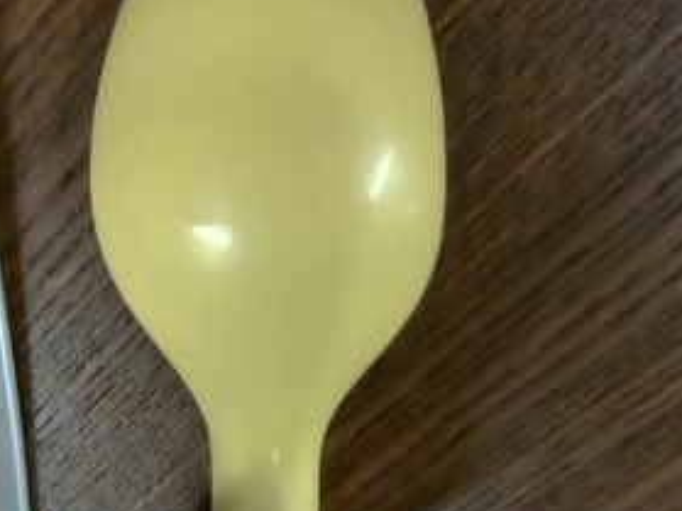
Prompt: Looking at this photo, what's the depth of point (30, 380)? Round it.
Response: 9 centimetres

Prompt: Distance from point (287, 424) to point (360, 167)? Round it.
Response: 3 centimetres

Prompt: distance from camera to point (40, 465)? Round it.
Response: 9 centimetres

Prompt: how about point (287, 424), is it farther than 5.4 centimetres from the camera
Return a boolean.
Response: true

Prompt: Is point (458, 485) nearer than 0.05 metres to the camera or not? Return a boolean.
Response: false

